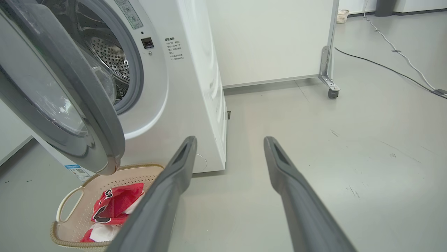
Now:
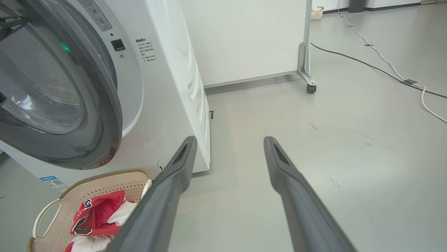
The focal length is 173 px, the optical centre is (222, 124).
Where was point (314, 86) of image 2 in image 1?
[336, 92]
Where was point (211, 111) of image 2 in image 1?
[228, 111]
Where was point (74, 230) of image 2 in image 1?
[94, 217]
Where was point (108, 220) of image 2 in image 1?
[126, 211]
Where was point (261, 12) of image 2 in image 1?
[285, 13]
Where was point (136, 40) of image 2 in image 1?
[165, 39]
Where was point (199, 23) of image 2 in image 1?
[222, 24]
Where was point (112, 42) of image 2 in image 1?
[142, 40]
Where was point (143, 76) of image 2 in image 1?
[168, 74]
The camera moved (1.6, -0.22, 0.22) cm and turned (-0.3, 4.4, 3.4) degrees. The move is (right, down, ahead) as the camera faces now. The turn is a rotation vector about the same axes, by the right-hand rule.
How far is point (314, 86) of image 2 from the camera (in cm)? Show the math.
Match in image 1: (336, 92)
Lens distortion: small
Without the rotation = (336, 92) rotated by (0.3, -4.4, -3.4) degrees = (316, 86)
Disparity in x = 316 − 314 = 2 px, too small to triangulate
Depth ≈ 88.7 cm
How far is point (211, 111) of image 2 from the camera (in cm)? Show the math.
Match in image 1: (228, 111)
Lens distortion: small
Without the rotation = (228, 111) rotated by (0.3, -4.4, -3.4) degrees = (214, 110)
Disparity in x = 214 − 211 = 3 px, too small to triangulate
Depth ≈ 94.1 cm
